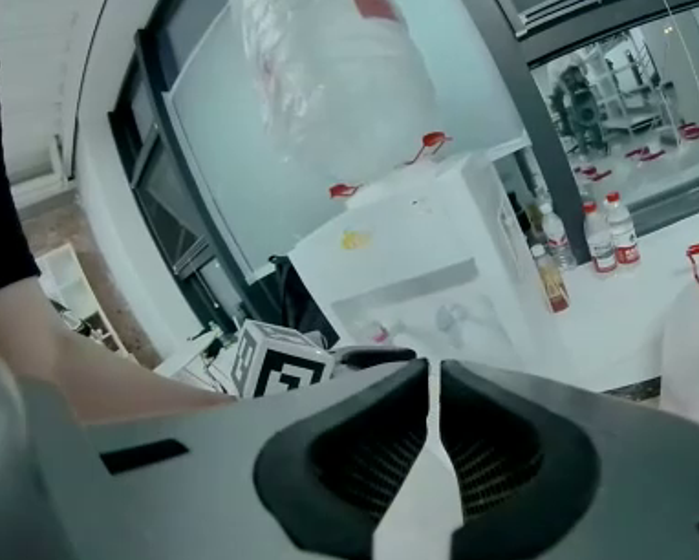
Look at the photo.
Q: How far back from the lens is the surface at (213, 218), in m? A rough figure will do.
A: 1.71 m
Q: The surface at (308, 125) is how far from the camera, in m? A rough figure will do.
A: 0.33 m
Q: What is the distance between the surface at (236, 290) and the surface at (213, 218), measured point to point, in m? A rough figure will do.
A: 0.46 m
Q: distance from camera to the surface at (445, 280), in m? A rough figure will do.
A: 0.35 m
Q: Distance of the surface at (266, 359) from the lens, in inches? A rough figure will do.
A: 9 in
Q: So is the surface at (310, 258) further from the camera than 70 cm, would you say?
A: No
